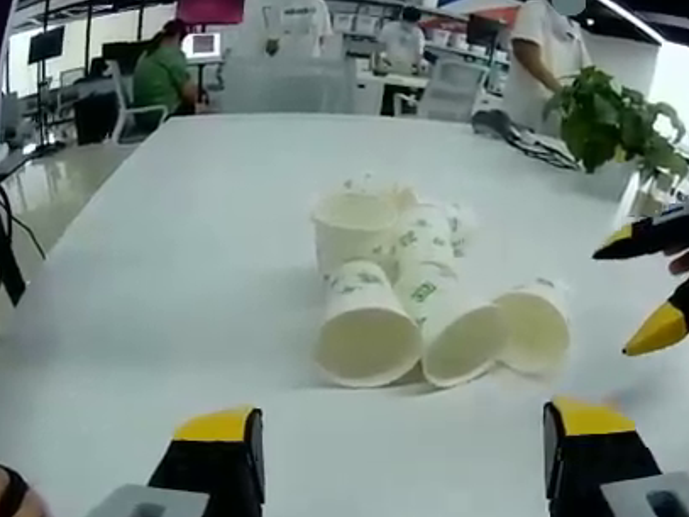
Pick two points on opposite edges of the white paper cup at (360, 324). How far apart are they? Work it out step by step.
Real size ≈ 6.2 cm
Opposite edges: (325, 318), (418, 335)
Size in pixels = √((418 − 325)² + (335 − 318)²) = 95 px
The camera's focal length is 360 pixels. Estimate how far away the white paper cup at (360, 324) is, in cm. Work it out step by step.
Distance from the camera = focal length × real size ÷ size in pixels = 360 × 6.2 ÷ 95 = 23.5 cm
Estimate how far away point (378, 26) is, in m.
4.665
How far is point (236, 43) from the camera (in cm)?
352.0
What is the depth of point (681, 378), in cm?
27.6
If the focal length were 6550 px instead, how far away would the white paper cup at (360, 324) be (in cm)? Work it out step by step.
Distance from the camera = focal length × real size ÷ size in pixels = 6550 × 6.2 ÷ 95 = 427.5 cm
